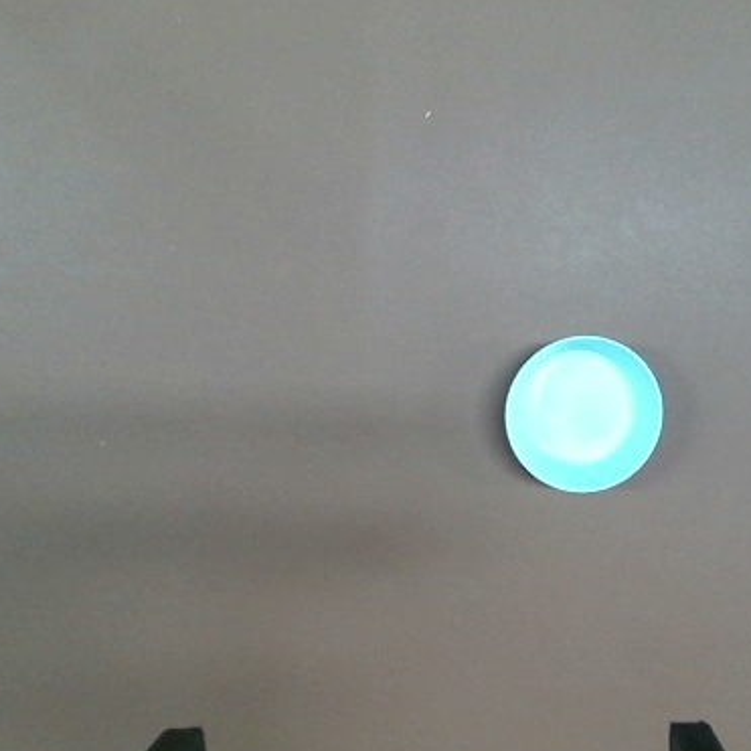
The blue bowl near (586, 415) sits 0.639 meters from the camera.
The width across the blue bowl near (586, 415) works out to 0.124 meters.
